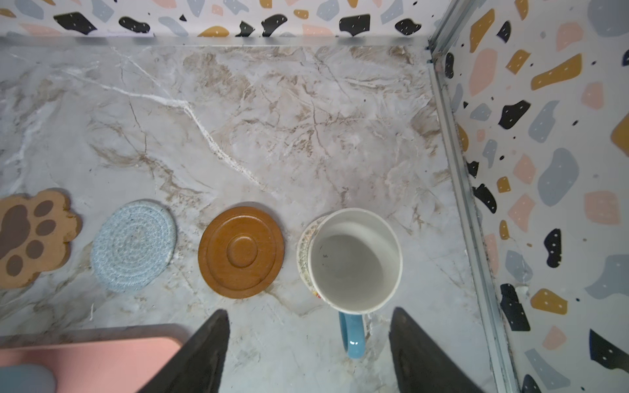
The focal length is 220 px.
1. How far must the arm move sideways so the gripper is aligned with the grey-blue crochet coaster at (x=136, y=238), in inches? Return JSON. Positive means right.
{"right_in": -8.7}
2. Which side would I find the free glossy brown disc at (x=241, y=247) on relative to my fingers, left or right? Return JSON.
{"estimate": "left"}
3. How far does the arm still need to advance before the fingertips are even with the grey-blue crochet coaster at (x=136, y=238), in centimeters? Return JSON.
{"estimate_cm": 17.4}
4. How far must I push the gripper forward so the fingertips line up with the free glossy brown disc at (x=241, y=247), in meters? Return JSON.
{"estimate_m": 0.167}
